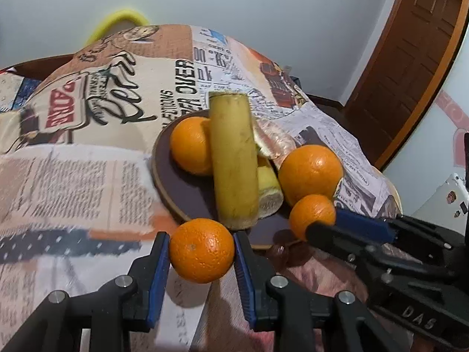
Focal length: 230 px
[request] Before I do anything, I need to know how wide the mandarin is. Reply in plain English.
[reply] Measured across, the mandarin comes to 3.1 centimeters.
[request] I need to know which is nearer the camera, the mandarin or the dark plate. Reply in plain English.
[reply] Of the mandarin and the dark plate, the shallower in depth is the mandarin.
